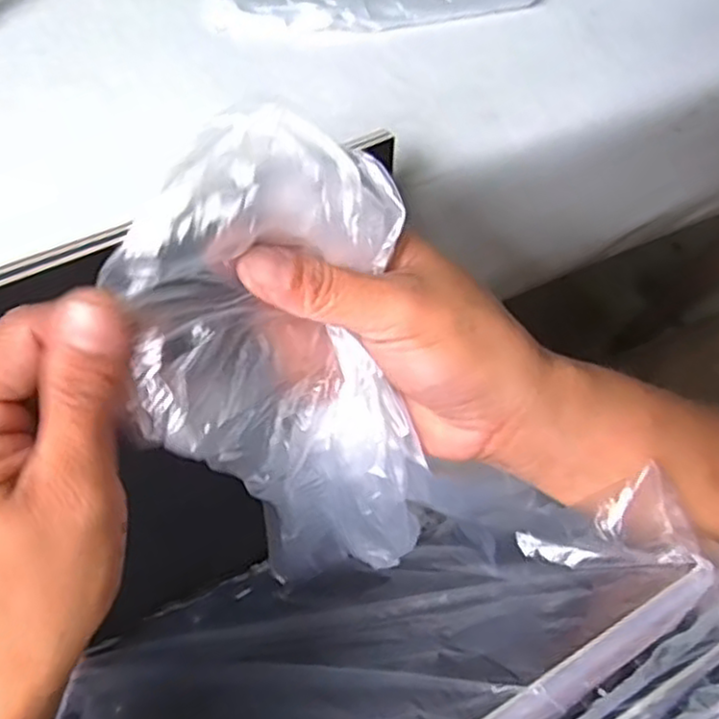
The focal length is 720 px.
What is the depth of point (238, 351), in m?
0.216
